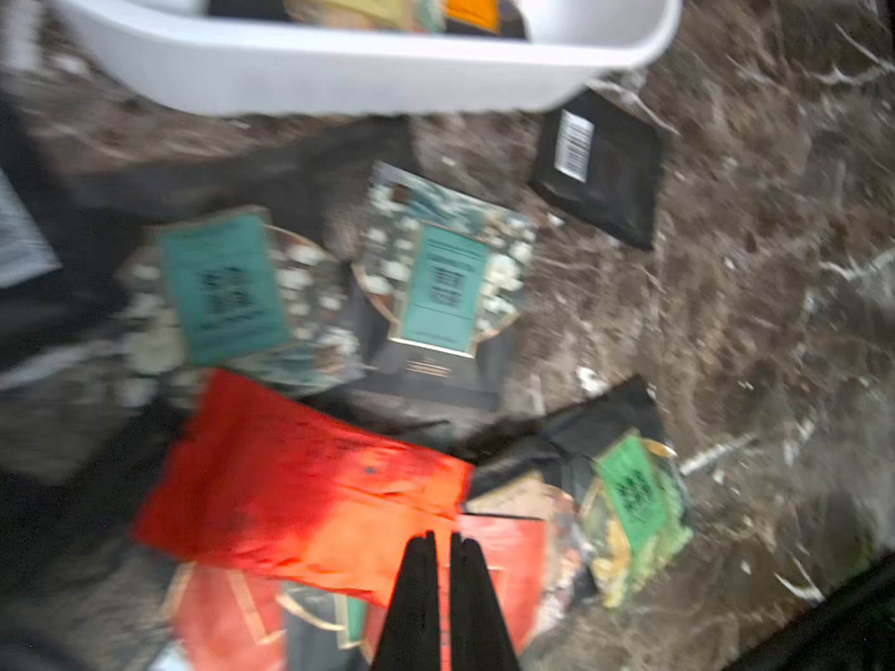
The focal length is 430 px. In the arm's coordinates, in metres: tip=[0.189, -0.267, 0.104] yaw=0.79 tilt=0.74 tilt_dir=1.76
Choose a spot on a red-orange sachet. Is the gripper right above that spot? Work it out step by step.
Red-orange sachet: pixel (307, 479)
Going straight down, the gripper lands at: (372, 487)
Error right in the picture ≈ -0.023 m
Error up in the picture ≈ 0.004 m
Picture right, in the arm's axes = (cos(yaw), sin(yaw)) = (cos(0.79), sin(0.79)) = (0.704, 0.710)
Picture up, in the arm's axes = (-sin(yaw), cos(yaw)) = (-0.710, 0.704)
Move = error right × picture right + error up × picture up = -0.023 × (0.704, 0.710) + 0.004 × (-0.710, 0.704) = (-0.019, -0.014) m
New position = tip + move = (0.189, -0.267) + (-0.019, -0.014) = (0.170, -0.281) m
Length of the move = √((-0.019)² + (-0.014)²) = 0.024 m
Lined up (within 0.02 m)? 0.024 ≥ 0.02, so no
